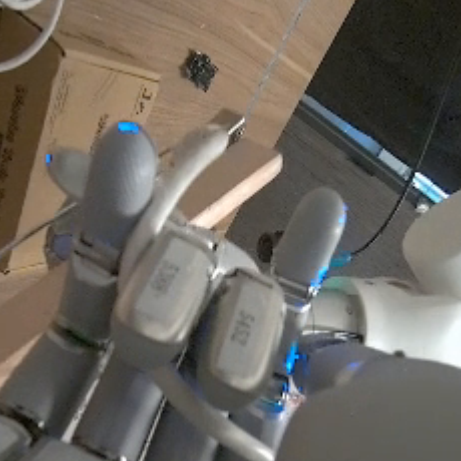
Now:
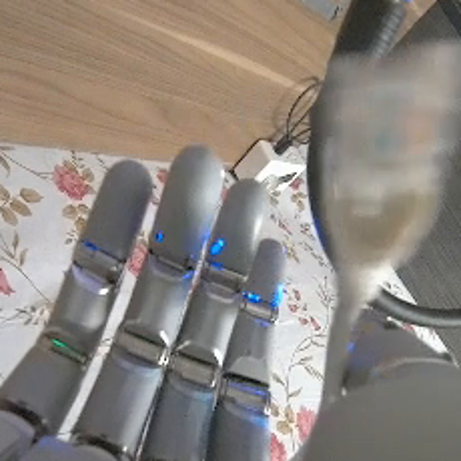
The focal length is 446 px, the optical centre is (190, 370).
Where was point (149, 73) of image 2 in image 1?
hidden
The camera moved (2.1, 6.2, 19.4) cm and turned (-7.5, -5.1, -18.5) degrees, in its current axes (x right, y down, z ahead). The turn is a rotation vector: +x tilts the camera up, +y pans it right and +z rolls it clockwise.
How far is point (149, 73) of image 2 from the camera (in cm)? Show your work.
Match in image 1: hidden, so can't triangulate
Estimated depth ≈ 53.9 cm
